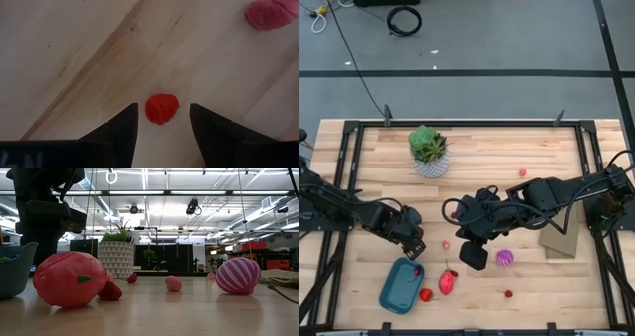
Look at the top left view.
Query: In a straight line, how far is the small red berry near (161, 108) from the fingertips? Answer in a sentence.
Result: The gap between the jaw tips and the small red berry near (161, 108) is about 0.3 centimeters.
